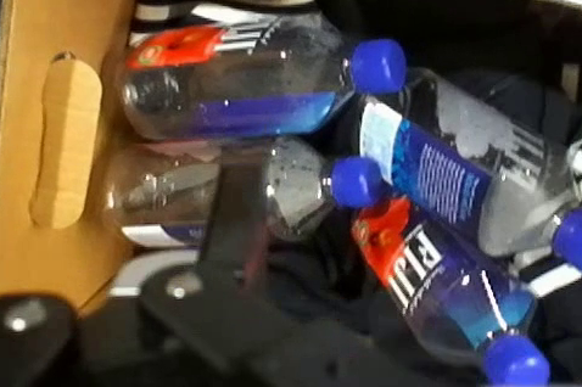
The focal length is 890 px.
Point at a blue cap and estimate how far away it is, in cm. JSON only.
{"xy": [515, 365], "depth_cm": 46.0}
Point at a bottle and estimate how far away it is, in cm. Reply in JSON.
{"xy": [245, 79], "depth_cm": 51.8}
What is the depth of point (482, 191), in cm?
47.7
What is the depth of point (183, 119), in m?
0.552
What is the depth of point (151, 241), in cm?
56.8
